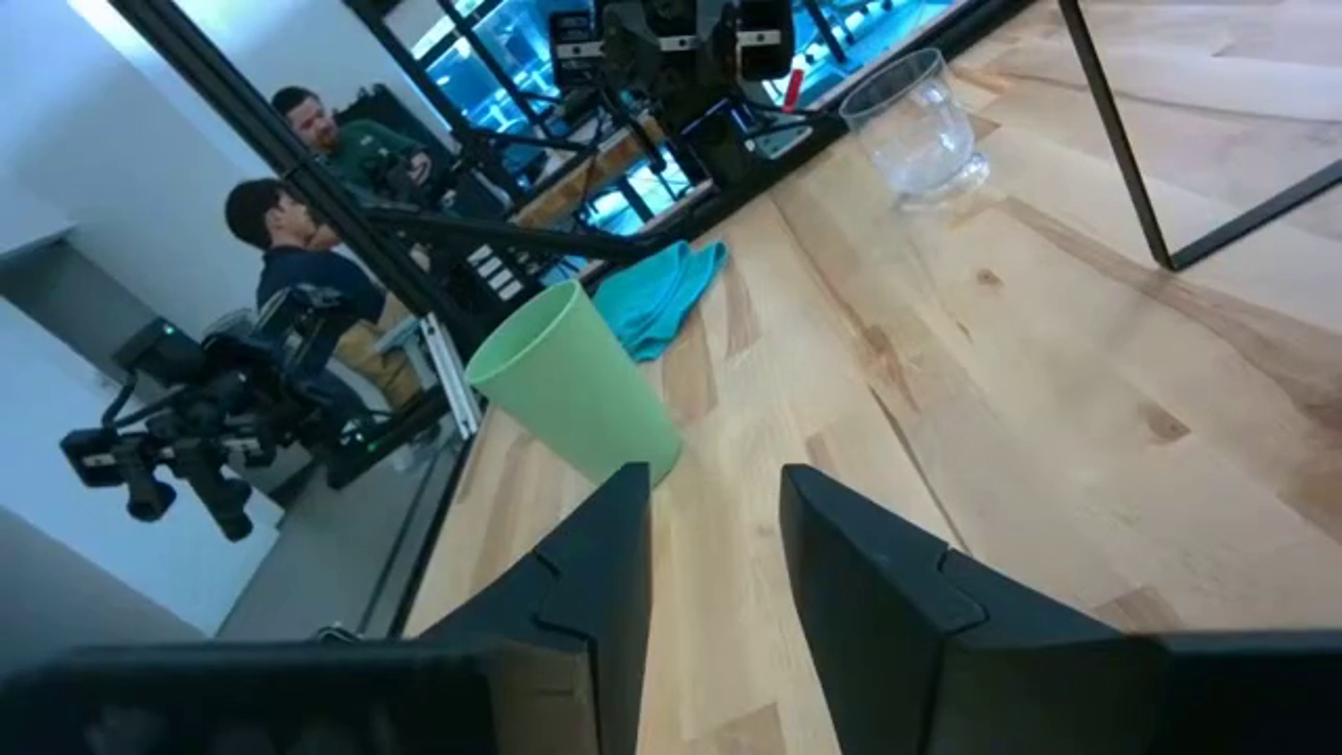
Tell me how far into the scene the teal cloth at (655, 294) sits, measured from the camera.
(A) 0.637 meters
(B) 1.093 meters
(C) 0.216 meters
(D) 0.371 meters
(A) 0.637 meters
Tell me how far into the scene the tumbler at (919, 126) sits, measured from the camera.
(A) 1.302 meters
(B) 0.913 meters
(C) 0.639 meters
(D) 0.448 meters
(D) 0.448 meters
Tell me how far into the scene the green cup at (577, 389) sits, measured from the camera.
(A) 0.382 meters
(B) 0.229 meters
(A) 0.382 meters
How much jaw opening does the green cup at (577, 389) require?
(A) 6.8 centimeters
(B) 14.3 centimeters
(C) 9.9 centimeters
(A) 6.8 centimeters
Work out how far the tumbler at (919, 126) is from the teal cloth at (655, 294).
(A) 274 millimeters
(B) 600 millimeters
(A) 274 millimeters
